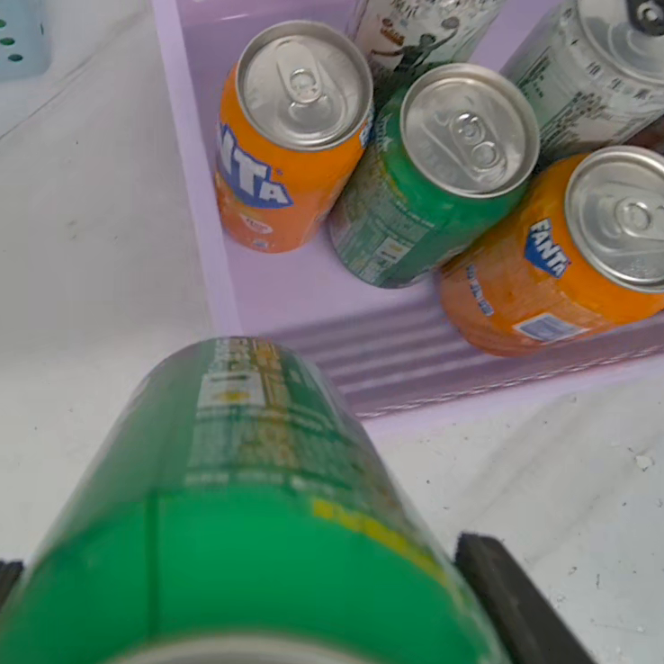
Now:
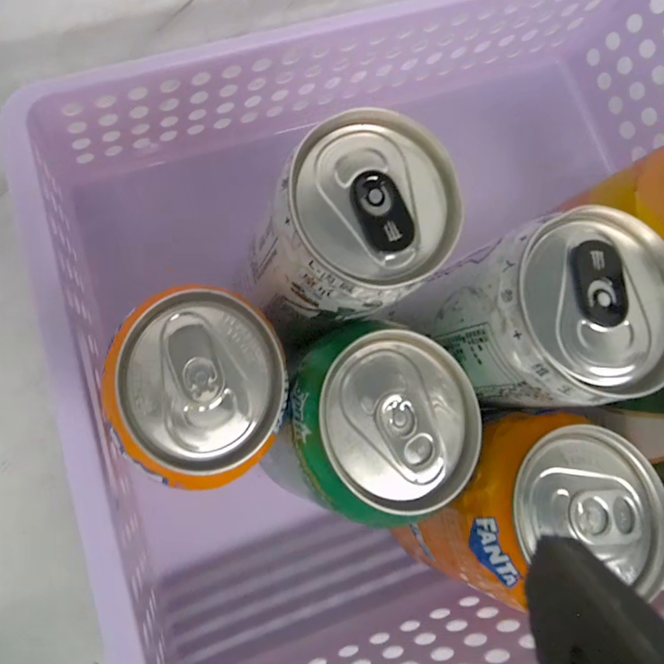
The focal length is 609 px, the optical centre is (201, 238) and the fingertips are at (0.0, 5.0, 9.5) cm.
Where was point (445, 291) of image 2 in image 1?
[510, 54]
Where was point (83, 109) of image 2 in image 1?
out of view
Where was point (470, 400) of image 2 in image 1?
[530, 120]
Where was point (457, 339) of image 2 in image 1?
[522, 85]
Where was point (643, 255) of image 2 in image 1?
out of view
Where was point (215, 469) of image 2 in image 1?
[313, 149]
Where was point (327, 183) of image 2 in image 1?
out of view
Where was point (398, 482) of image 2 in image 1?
[466, 175]
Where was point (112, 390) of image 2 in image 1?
[233, 96]
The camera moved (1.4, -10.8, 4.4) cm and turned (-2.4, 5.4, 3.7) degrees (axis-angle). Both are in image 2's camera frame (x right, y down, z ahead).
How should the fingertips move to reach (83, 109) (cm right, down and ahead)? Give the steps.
Match in image 1: out of view, so can't triangulate
Estimated depth ≈ 26.6 cm
Right of the camera ≈ -5.2 cm
Down from the camera ≈ -5.3 cm
From the fingertips = (right, down, depth) - fingertips = (-5.2, -5.3, 26.6) - (0.0, 5.0, 9.5) = (-5.2, -10.3, 17.1) cm
Is that point where the fingertips would close? no
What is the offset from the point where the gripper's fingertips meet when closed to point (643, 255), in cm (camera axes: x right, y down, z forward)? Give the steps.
Match in image 1: out of view, so can't triangulate
Estimated depth ≈ 18.6 cm
Right of the camera = (x - centre x) · depth / focal length = (643 - 201) · 18.6 / 609 = 13.5 cm
Down from the camera = (y - centre y) · depth / focal length = (255 - 238) · 18.6 / 609 = 0.5 cm
From the fingertips = (right, down, depth) - fingertips = (13.5, 0.5, 18.6) - (0.0, 5.0, 9.5) = (13.5, -4.5, 9.1) cm
Is that point where the fingertips would close? no
